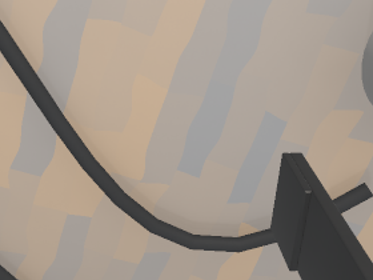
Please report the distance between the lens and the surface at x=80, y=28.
roughly 211 mm
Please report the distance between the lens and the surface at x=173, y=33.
roughly 217 mm
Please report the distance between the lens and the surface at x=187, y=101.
roughly 231 mm
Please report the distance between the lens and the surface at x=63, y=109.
roughly 225 mm
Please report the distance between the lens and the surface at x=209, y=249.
roughly 259 mm
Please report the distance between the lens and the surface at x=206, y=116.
roughly 235 mm
